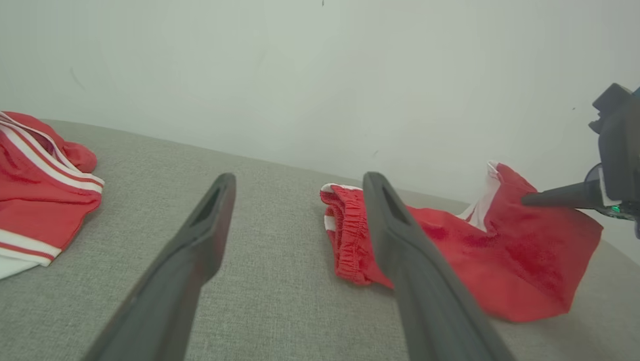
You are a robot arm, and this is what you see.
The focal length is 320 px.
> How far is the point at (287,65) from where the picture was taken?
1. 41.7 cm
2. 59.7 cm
2. 59.7 cm
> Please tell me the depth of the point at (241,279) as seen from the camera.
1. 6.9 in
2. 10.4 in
2. 10.4 in
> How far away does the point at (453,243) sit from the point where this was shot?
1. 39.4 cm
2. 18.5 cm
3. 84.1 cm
1. 39.4 cm
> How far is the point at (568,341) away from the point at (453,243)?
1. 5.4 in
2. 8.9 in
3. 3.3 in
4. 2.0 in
1. 5.4 in
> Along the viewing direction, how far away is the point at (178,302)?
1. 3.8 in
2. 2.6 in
2. 2.6 in
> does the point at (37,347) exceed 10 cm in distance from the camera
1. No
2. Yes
2. Yes
